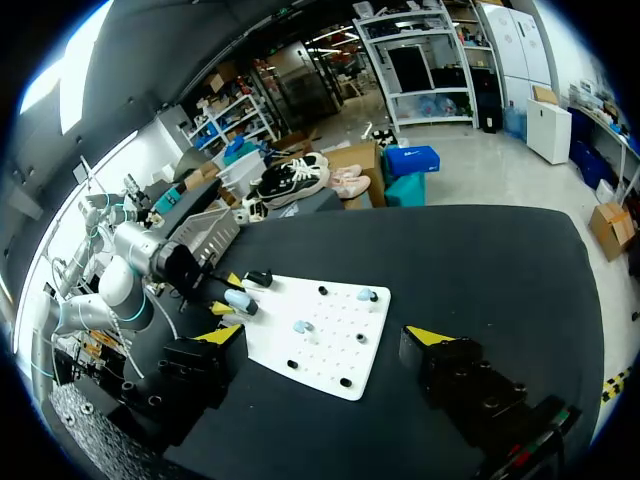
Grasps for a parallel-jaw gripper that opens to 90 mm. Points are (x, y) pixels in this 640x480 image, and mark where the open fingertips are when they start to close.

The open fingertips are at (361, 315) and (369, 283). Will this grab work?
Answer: Yes

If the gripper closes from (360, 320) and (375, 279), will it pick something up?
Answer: Yes

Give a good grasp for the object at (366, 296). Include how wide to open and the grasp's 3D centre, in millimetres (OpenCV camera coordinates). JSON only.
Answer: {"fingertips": [[366, 311], [371, 286]], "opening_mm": 39, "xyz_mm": [61, 65, 278]}

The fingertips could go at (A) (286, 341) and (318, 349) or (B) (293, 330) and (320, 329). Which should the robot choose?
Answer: B

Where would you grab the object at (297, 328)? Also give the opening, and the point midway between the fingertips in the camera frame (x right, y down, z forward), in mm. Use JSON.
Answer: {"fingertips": [[292, 326], [323, 333]], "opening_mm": 54, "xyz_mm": [-24, 111, 280]}

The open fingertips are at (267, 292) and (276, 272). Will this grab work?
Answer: Yes

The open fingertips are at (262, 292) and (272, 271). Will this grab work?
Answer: Yes

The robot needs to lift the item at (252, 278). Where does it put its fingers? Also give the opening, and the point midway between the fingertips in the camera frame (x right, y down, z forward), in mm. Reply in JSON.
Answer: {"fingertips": [[259, 292], [271, 270]], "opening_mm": 49, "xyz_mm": [-108, 56, 378]}

